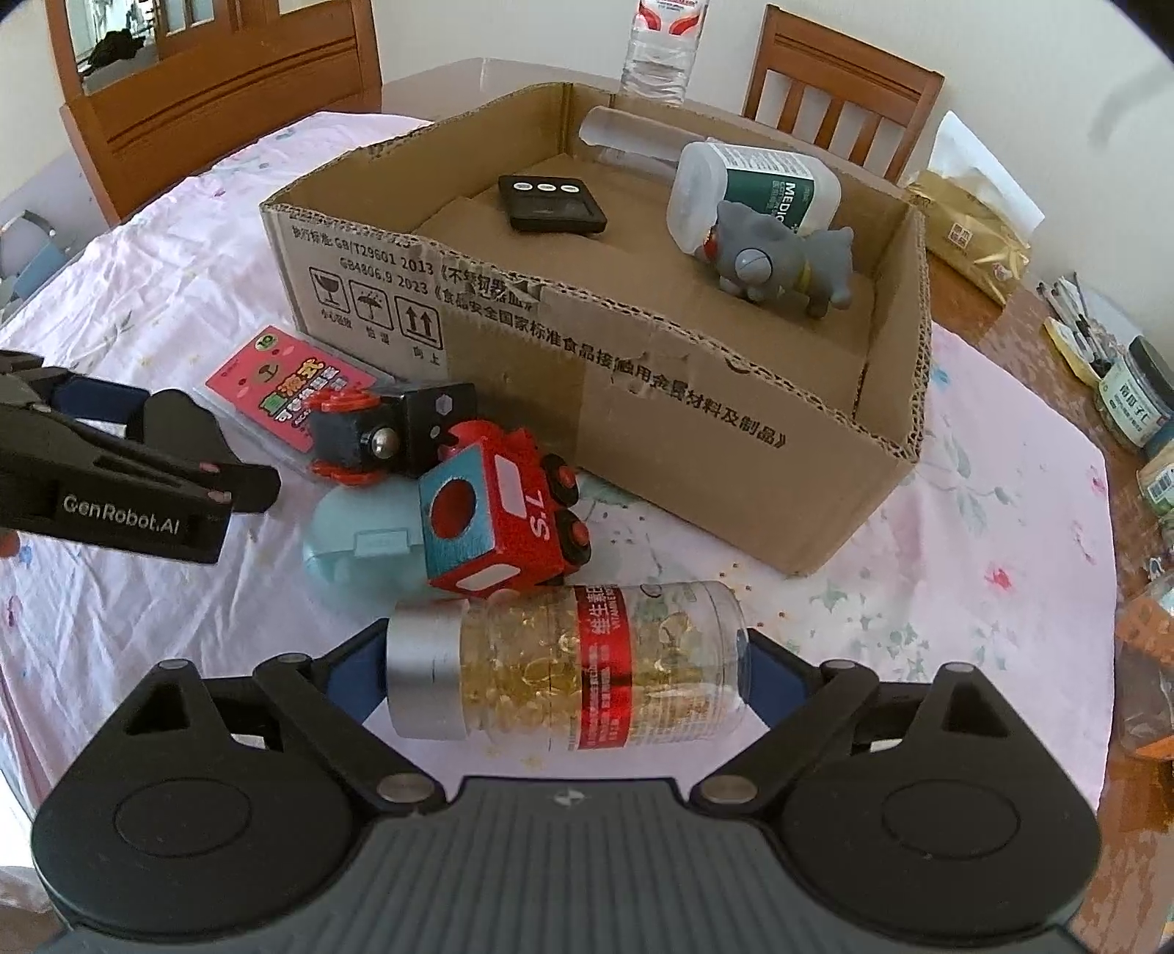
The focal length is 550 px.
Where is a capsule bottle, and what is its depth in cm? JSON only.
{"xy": [566, 672], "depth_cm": 11.5}
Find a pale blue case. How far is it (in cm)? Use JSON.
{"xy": [360, 547], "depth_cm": 16.0}
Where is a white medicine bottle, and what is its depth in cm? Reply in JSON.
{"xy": [756, 195], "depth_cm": 23.4}
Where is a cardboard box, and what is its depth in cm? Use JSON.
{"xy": [661, 390], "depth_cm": 15.1}
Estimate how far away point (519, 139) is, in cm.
29.2
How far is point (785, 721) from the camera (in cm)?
7.0
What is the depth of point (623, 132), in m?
0.283
